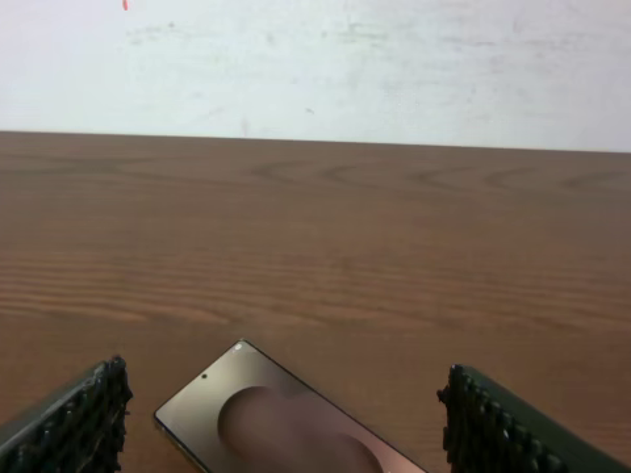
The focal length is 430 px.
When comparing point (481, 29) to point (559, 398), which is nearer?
point (559, 398)

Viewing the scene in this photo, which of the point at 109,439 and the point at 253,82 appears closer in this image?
the point at 109,439

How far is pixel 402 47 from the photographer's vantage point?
0.545m

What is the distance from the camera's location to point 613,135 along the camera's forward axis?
0.628 m

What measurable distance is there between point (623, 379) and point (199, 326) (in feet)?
0.989

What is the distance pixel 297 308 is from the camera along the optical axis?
0.336 metres

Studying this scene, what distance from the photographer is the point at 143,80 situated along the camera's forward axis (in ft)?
1.800

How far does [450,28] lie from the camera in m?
0.535

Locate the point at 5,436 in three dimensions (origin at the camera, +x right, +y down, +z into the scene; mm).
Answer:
(-47, 31, 63)

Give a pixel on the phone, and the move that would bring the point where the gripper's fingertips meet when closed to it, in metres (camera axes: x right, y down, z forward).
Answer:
[267, 421], offset (-0.023, 0.074, 0.152)

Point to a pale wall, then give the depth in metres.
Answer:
(398,66), 0.557 metres

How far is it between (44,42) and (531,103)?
2.113ft

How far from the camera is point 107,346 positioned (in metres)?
0.291

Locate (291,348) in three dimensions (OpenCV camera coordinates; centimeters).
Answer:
(-1.8, 8.0, 30.2)

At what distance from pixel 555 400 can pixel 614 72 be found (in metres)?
0.496

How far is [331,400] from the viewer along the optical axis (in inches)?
10.72

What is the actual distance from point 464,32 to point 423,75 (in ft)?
0.222

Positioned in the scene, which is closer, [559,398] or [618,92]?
[559,398]

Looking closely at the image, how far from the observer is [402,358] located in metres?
0.303
